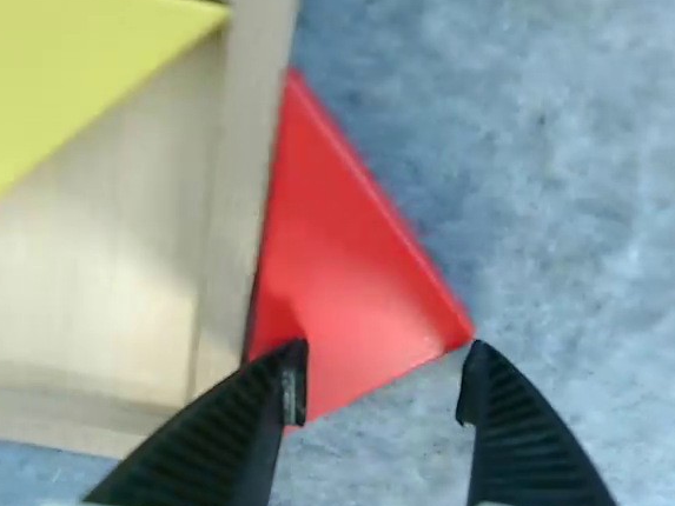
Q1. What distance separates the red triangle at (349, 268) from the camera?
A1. 11.1 cm.

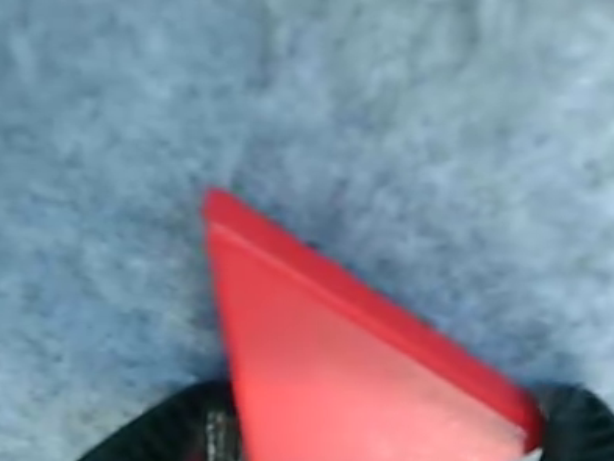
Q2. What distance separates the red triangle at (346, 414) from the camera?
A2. 10.6 cm.

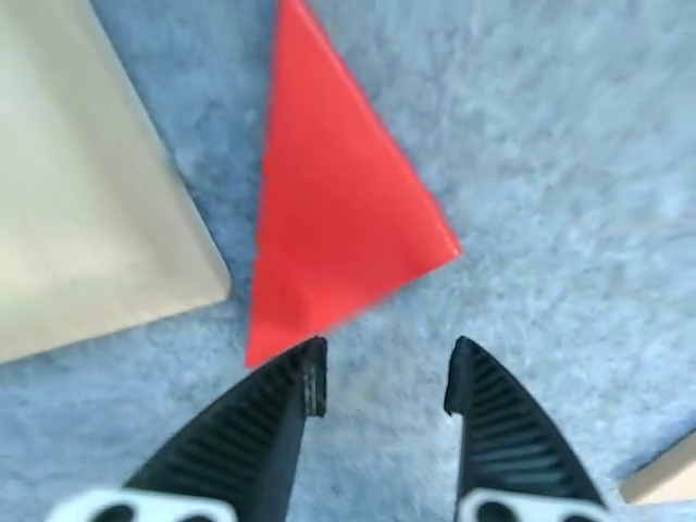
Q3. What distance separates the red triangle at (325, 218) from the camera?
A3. 12.1 cm.

